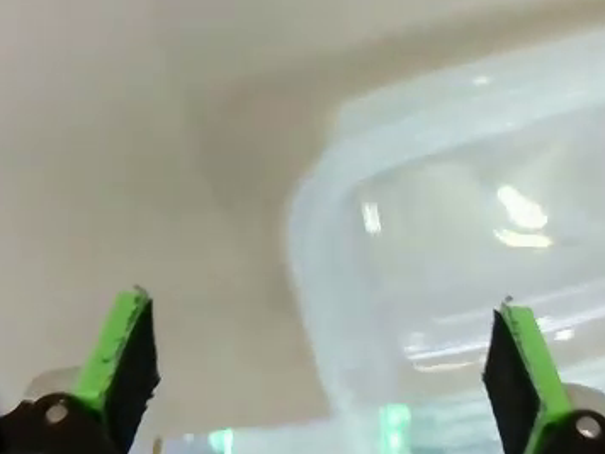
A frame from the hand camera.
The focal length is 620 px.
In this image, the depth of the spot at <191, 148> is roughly 27.8 cm.
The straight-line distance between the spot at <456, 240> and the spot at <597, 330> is 12.1 cm.
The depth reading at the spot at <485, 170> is 28.7 cm.
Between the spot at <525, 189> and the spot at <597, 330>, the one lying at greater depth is the spot at <597, 330>.
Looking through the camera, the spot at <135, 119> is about 27.0 cm away.
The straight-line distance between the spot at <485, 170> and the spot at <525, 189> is 2.6 cm.
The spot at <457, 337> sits 33.9 cm from the camera.
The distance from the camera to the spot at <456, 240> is 30.7 cm.
